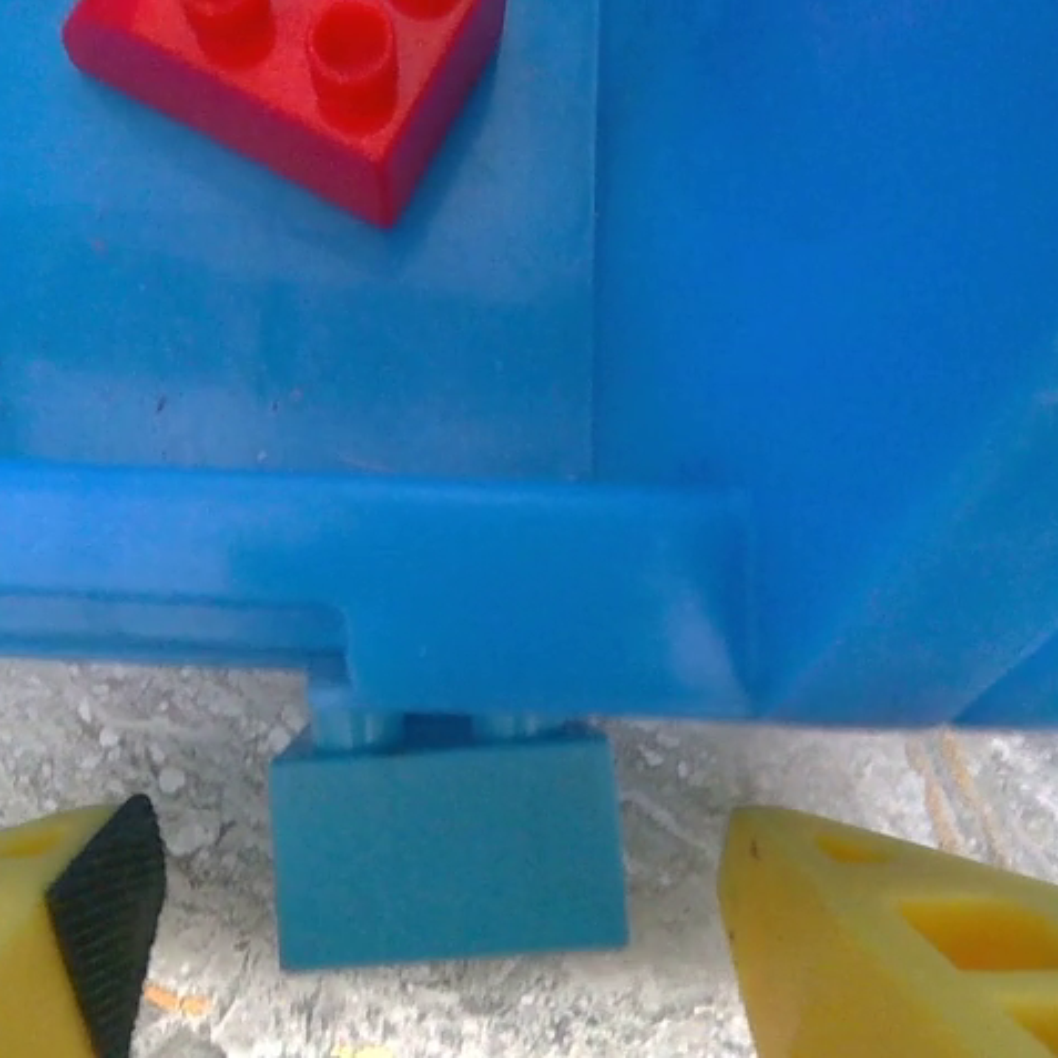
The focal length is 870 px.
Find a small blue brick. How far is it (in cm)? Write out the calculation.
Location: (451, 846)
Edge pixels: (275, 849), (618, 824)
Span in the image = sqrt((618 - 275)^2 + (849 - 824)^2) = 344 px
Real span: about 3.1 cm
Distance = focal length * real span / span in the image = 870 * 3.1 / 344 = 7.8 cm
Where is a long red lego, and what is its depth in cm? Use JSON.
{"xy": [333, 87], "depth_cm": 9.2}
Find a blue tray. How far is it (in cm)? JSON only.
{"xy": [708, 409], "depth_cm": 6.7}
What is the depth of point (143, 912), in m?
0.089
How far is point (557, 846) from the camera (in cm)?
7.9
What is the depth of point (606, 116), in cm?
10.8
